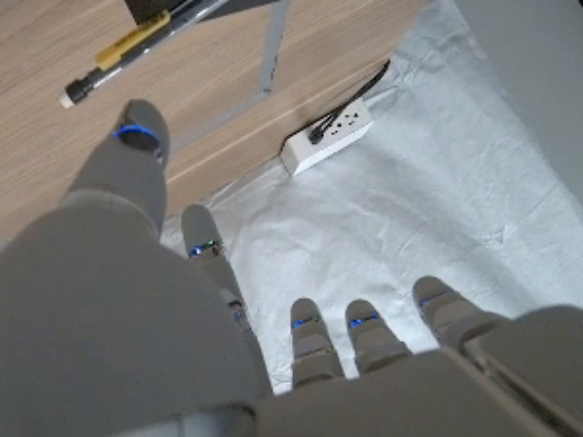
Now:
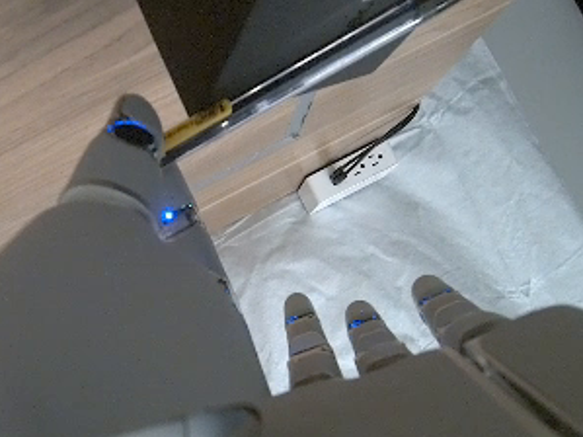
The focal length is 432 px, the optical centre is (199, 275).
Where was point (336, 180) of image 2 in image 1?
[314, 140]
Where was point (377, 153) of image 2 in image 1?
[352, 111]
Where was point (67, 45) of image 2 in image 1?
out of view
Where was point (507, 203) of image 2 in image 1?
[480, 155]
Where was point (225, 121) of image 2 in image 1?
[165, 28]
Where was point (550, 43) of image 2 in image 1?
[532, 7]
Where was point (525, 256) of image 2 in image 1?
[498, 204]
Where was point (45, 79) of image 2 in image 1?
[28, 22]
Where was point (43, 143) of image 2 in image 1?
[31, 87]
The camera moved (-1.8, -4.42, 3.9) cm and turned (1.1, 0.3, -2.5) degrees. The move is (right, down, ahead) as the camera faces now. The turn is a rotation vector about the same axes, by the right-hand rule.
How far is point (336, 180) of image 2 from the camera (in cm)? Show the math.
In image 1: (314, 140)
Lens distortion: small, but non-square pixels can throw off triangulation
Depth by eye ≈ 66.7 cm
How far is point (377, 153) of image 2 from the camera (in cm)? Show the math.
In image 1: (352, 111)
Lens distortion: small, but non-square pixels can throw off triangulation
Depth by eye ≈ 65.6 cm
